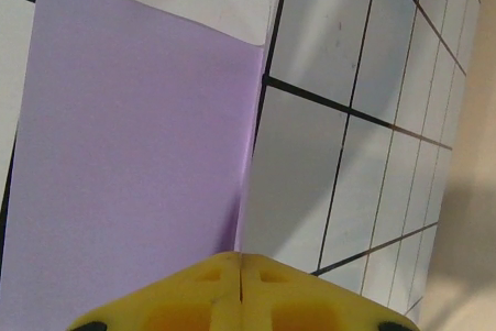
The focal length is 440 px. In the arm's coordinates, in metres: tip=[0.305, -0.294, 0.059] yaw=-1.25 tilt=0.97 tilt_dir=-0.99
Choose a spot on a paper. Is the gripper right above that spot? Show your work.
Paper: at (131, 157)
Where the gripper would land: (90, 213)
Offset right in the image ≈ 0.015 m
Offset up in the image ≈ 0.012 m
Image right, in the arm's axes = (cos(yaw), sin(yaw)) = (cos(-1.25), sin(-1.25)) = (0.315, -0.949)
Image up, in the arm's axes = (-sin(yaw), cos(yaw)) = (0.949, 0.315)
Move = offset right × image right + offset up × image up = 0.015 × (0.315, -0.949) + 0.012 × (0.949, 0.315) = (0.016, -0.010) m
Target = tip + move = (0.305, -0.294) + (0.016, -0.010) = (0.321, -0.304) m
Length of the move = √(0.016² + (-0.010)²) = 0.019 m
Lined up (within 0.02 m)? 0.019 < 0.02, so yes
